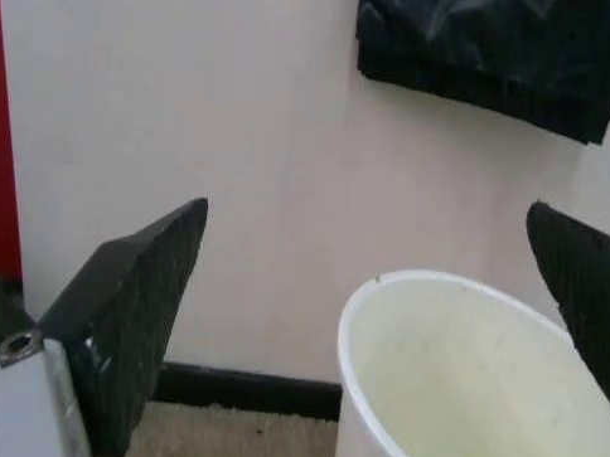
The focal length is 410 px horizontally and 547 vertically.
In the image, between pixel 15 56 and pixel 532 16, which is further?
pixel 15 56

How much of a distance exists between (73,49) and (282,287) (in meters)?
0.343

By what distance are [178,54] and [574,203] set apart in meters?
0.550

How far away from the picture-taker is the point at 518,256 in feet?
1.887

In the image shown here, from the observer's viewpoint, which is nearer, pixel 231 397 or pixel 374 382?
pixel 374 382

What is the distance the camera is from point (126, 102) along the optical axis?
20.25 inches

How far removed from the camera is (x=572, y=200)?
548mm

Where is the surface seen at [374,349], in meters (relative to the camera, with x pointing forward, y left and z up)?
(0.440, -0.077, -0.099)

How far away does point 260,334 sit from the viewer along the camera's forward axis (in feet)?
2.015

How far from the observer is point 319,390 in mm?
641

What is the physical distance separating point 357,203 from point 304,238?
0.082 metres

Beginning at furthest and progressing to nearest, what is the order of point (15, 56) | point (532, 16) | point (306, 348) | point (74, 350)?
point (306, 348) > point (15, 56) > point (532, 16) > point (74, 350)

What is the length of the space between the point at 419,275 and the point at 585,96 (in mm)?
249

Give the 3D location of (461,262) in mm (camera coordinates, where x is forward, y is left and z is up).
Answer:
(579, -229, -38)

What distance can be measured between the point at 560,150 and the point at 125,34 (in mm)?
567

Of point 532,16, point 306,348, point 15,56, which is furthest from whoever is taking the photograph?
point 306,348

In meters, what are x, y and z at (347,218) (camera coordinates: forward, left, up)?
(0.559, -0.060, 0.009)

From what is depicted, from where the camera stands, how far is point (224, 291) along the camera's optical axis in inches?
23.32

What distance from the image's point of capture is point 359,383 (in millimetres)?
423

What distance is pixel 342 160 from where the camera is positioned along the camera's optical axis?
0.535 metres

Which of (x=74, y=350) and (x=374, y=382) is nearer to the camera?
(x=74, y=350)

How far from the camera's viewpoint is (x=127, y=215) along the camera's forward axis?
559mm

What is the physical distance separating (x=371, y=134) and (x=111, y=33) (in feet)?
1.067
